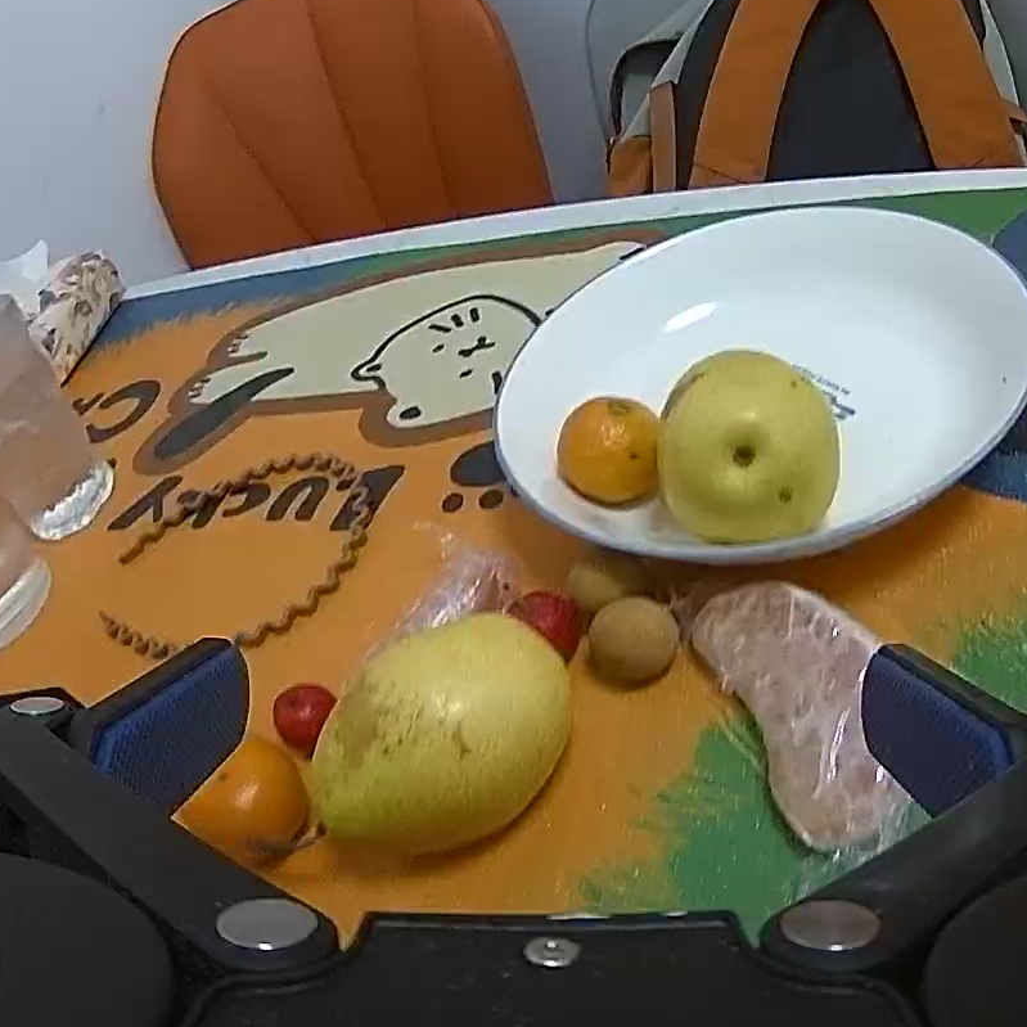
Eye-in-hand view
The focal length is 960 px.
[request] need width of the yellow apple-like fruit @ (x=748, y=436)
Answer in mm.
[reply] Around 55 millimetres.
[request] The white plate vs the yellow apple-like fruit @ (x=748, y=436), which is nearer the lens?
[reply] The yellow apple-like fruit.
